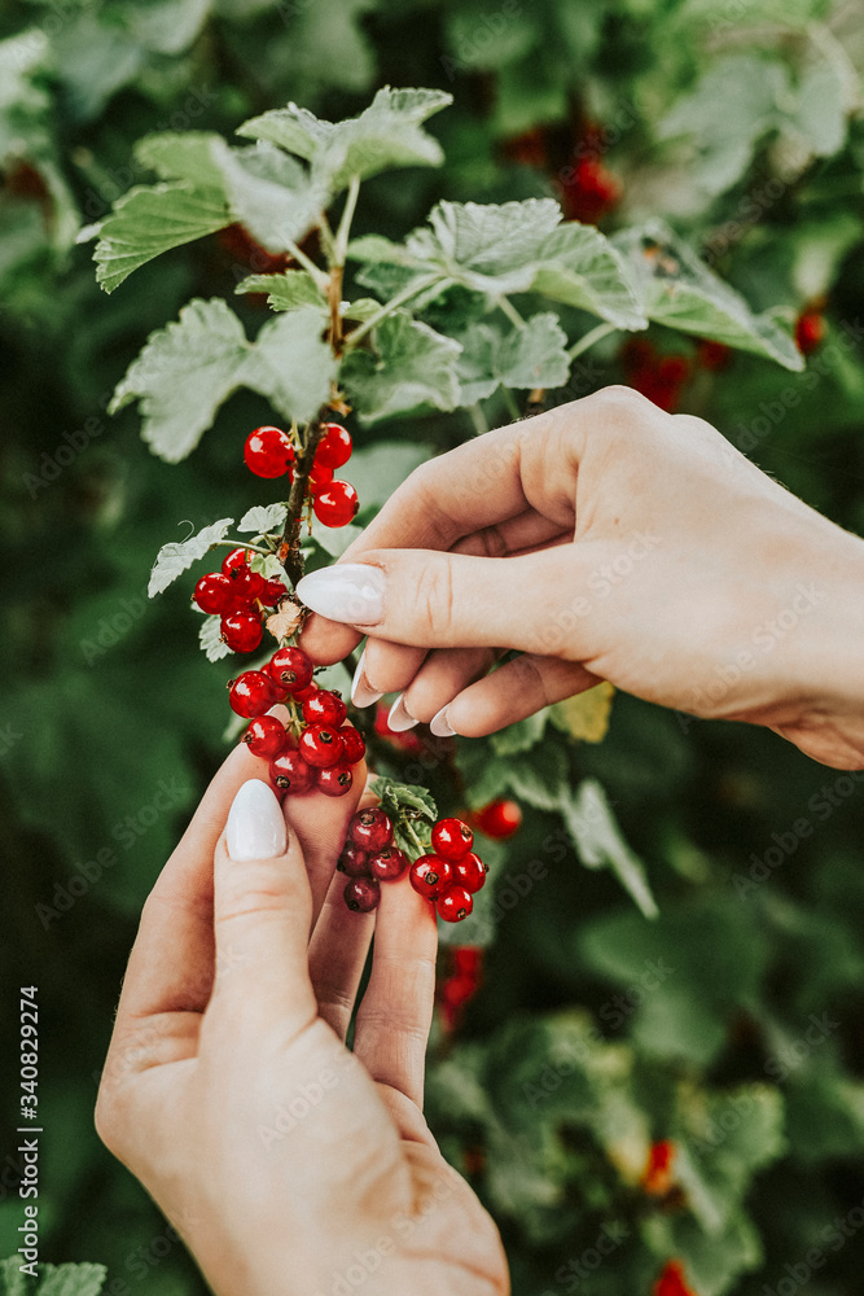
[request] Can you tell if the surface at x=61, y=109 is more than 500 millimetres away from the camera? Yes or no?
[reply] no
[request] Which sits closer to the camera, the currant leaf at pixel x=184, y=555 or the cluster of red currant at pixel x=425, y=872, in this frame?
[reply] the currant leaf
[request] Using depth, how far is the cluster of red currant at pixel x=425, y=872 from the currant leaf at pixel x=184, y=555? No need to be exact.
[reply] around 92 millimetres
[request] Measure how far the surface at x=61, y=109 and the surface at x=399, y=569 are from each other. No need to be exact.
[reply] around 201 millimetres
